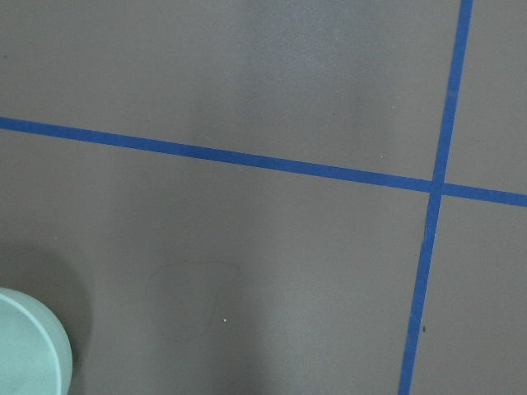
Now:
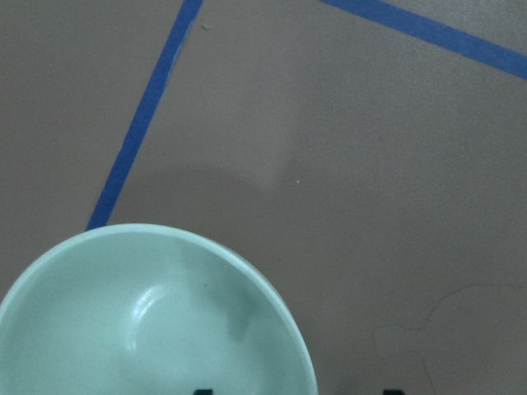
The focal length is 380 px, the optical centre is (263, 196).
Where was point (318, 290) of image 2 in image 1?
[84, 295]
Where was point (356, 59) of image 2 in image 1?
[67, 162]
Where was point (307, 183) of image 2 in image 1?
[60, 237]
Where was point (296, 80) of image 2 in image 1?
[38, 181]
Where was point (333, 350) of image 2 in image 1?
[101, 325]
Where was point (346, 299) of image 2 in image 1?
[100, 295]
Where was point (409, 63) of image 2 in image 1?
[95, 158]
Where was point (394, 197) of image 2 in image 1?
[108, 231]
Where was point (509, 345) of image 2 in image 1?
[189, 293]
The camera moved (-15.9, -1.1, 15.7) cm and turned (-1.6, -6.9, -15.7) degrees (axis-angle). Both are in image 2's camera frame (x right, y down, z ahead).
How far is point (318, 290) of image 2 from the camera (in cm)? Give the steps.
Same point in image 1: (84, 295)
Lens distortion: small
With the camera's turn undone = (84, 295) rotated by (1.6, 6.9, 15.7) degrees = (120, 236)
Shift in x = 120 - 318 = -198 px
Pixels from centre = 120 - 263 = -143 px
Depth = (focal length * move right - pixels from centre * move ahead) / shift = (380 * (-15.9) - (-143) * 15.7) / (-198) = (-6042 - (-2245.1)) / (-198) = -3796.9 / (-198) = 19.2 cm
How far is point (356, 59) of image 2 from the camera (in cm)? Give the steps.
Same point in image 1: (67, 162)
Lens distortion: small
With the camera's turn undone = (67, 162) rotated by (1.6, 6.9, 15.7) degrees = (137, 110)
Shift in x = 137 - 356 = -219 px
Pixels from centre = 137 - 263 = -126 px
Depth = (focal length * move right - pixels from centre * move ahead) / shift = (380 * (-15.9) - (-126) * 15.7) / (-219) = (-6042 - (-1978.2)) / (-219) = -4063.8 / (-219) = 18.6 cm
